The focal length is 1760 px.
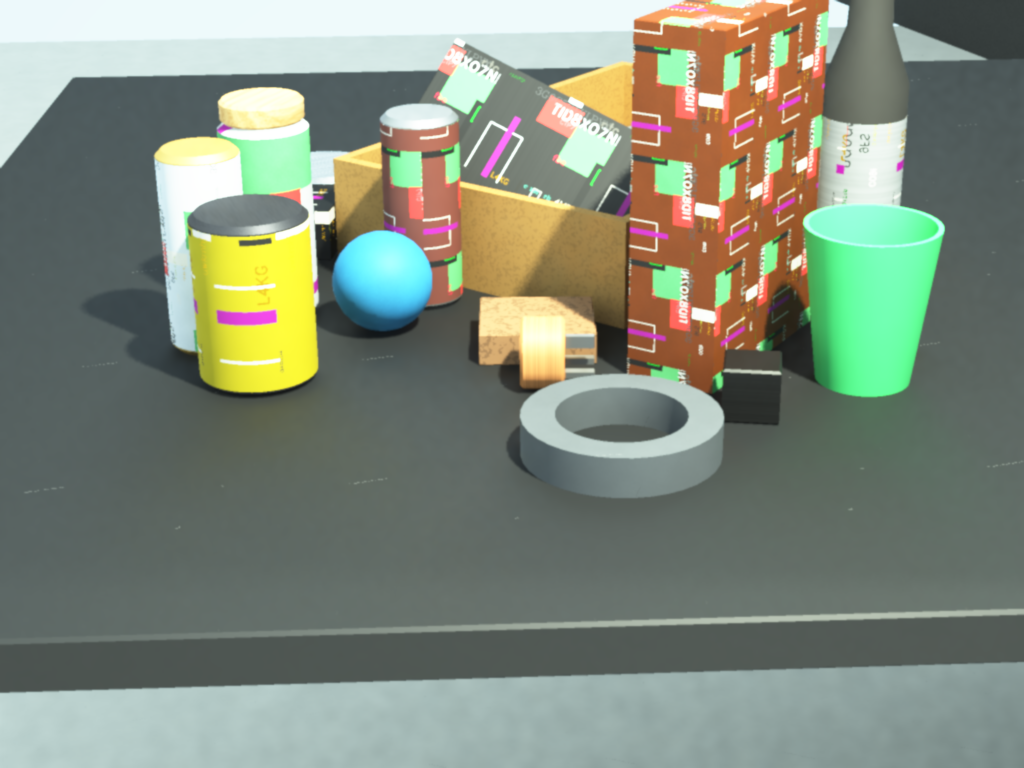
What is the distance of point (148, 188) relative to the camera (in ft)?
4.884

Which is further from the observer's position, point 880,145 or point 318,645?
point 880,145

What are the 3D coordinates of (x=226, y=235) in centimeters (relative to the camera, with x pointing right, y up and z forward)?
(-16.9, 8.8, 103.9)

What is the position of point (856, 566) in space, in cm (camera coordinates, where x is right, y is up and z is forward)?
(17.3, -9.2, 88.3)

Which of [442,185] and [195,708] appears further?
[195,708]

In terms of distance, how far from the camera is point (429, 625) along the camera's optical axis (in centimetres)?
83.5

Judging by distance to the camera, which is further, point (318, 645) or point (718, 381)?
point (718, 381)

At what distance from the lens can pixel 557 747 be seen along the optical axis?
207.8 cm

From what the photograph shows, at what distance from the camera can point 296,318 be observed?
3.522 ft

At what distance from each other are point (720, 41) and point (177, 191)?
1.151 feet

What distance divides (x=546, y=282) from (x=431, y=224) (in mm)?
89

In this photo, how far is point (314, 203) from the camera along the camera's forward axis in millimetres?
1317

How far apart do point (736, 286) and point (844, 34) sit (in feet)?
0.822

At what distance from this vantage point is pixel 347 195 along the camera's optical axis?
4.268ft

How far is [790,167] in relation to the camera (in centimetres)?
110.7

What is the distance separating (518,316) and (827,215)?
0.684 feet

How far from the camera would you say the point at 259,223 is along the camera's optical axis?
3.432ft
